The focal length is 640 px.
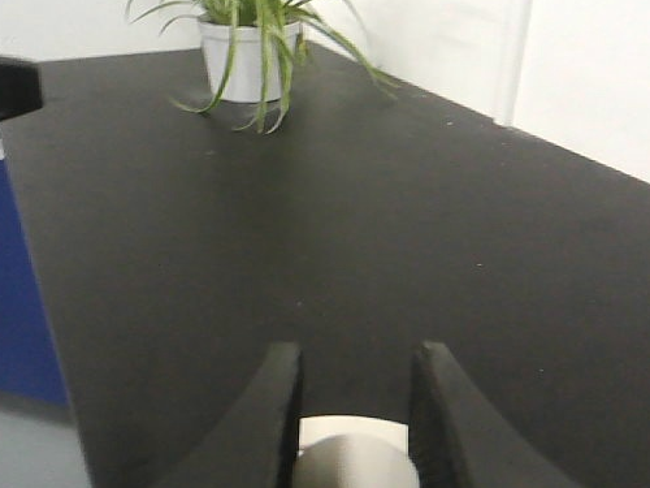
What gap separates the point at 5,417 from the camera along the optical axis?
155.1 cm

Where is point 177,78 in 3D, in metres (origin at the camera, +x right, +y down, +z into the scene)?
(-0.289, -0.324, 1.264)

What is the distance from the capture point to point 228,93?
3.690 ft

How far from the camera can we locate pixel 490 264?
2.141ft

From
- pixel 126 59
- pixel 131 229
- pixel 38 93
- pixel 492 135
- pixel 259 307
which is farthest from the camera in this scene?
pixel 126 59

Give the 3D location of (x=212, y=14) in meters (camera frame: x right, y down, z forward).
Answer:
(-0.195, -0.399, 1.119)

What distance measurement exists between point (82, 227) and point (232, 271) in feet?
0.662

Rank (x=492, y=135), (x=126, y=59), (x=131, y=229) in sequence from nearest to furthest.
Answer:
(x=131, y=229) → (x=492, y=135) → (x=126, y=59)

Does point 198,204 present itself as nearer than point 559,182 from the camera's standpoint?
Yes

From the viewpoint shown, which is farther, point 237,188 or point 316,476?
point 237,188

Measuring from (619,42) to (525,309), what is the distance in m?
0.463

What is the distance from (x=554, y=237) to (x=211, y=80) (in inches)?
27.72

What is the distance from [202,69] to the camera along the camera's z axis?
132.5cm

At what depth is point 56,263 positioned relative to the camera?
2.165 ft

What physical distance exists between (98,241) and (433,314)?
368mm

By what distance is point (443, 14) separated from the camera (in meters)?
1.136

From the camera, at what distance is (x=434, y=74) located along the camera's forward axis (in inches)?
47.22

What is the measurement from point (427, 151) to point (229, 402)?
0.570 meters

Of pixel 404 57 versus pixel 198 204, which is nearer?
pixel 198 204

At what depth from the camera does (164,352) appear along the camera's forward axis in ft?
1.752

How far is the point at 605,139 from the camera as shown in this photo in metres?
0.893

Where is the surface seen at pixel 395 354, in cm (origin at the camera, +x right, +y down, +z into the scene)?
(5.8, 9.1, 52.7)

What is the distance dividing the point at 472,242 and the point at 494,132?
38.8 cm
